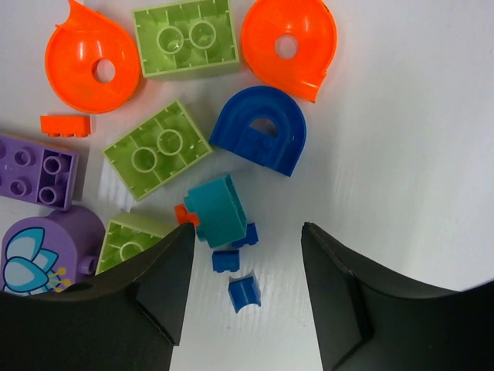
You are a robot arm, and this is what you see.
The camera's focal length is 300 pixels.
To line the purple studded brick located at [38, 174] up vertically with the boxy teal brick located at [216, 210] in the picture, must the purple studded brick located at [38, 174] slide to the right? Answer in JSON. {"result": "yes"}
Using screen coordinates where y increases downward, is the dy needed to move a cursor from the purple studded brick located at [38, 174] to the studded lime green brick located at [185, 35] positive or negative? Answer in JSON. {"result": "negative"}
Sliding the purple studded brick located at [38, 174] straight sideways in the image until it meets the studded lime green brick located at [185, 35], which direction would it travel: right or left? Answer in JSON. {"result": "right"}
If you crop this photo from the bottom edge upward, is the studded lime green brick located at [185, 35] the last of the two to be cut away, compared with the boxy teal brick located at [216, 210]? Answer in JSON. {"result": "yes"}
